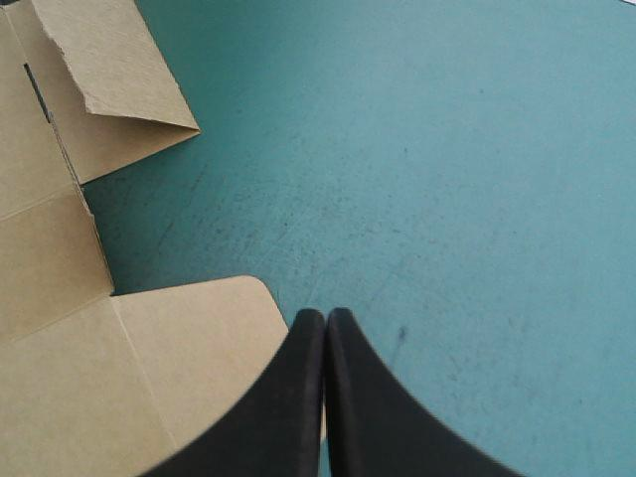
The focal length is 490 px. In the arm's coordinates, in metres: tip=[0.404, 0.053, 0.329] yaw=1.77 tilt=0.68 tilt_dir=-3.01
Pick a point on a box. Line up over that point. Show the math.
Box: pixel (61, 249)
Going straight down, the gripper lands at: (296, 365)
Offset right in the picture ≈ -0.180 m
Offset up in the picture ≈ 0.079 m
Picture right, in the arm's axes = (cos(yaw), sin(yaw)) = (cos(1.77), sin(1.77)) = (-0.198, 0.980)
Picture up, in the arm's axes = (-sin(yaw), cos(yaw)) = (-0.980, -0.198)
Move = offset right × picture right + offset up × picture up = -0.180 × (-0.198, 0.980) + 0.079 × (-0.980, -0.198) = (-0.042, -0.192) m
New position = tip + move = (0.404, 0.053) + (-0.042, -0.192) = (0.362, -0.139) m
Distance to move = √((-0.042)² + (-0.192)²) = 0.197 m
Lined up before moving (within 0.02 m)? 0.197 ≥ 0.02, so no
